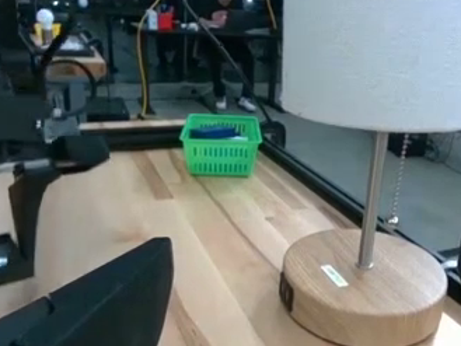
### Forward distance along the gripper's axis, fingertips to the lamp seen at <401, 2>?
Options: 481 mm | 290 mm | 175 mm | 797 mm
175 mm

### side-to-side offset of the lamp seen at <401, 2> from fingertips
Options: 55 mm to the right | 55 mm to the left
55 mm to the right

### For the lamp seen at <401, 2>, give the up-or-down offset from the gripper's boresight in the wrist image.
Options: 63 mm up | 63 mm down
63 mm up

